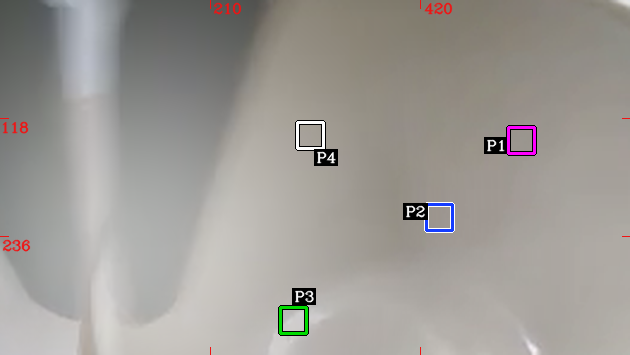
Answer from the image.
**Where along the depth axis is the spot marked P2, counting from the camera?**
208 millimetres.

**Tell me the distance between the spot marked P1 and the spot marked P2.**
26 millimetres.

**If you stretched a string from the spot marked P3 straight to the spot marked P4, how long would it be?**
46 millimetres.

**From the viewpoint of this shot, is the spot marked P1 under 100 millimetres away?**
No.

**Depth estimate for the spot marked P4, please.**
186 millimetres.

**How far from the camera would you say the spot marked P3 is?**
195 millimetres.

